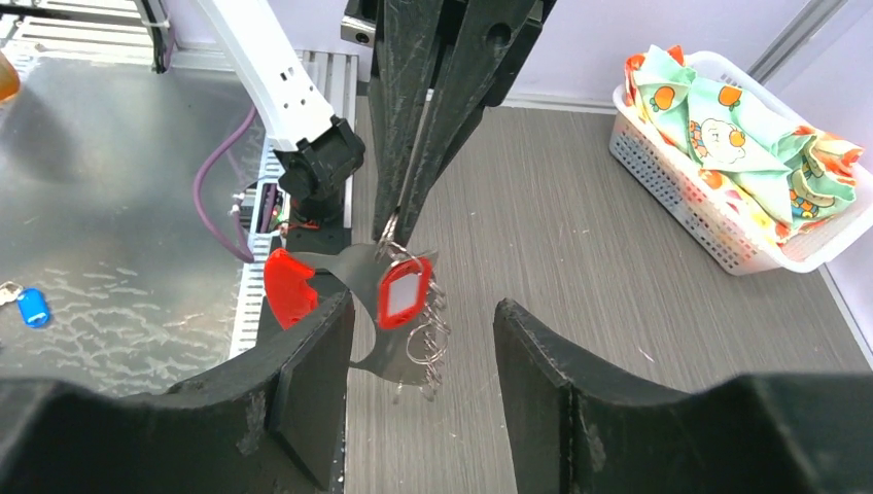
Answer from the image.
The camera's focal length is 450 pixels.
If the left and right halves of the photo were swapped, would the red-tagged key located at (280, 270) end up in the right half? Answer in JSON. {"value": "yes"}
If the red-tagged key located at (280, 270) slid straight toward the gripper, which way would it move across this image, left or right? Answer in JSON. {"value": "right"}
